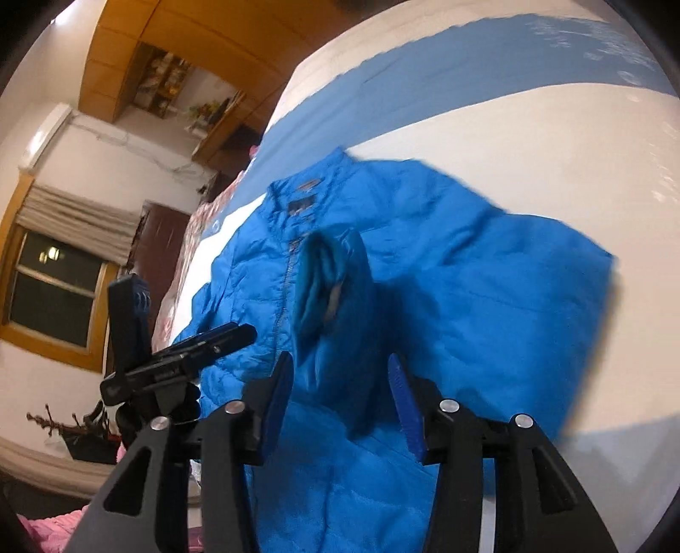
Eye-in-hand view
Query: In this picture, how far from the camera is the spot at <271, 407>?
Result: 82 millimeters
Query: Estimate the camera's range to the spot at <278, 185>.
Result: 411 millimeters
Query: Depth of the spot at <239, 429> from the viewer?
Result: 69 millimeters
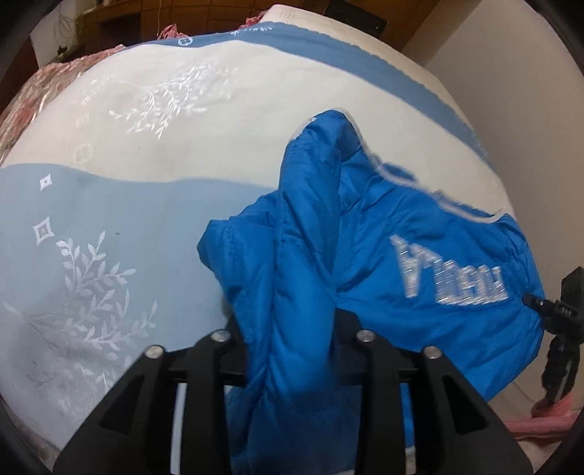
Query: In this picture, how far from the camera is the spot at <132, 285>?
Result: 153 millimeters
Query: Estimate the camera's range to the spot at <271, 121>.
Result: 254 millimeters
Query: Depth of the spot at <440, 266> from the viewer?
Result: 194 millimeters
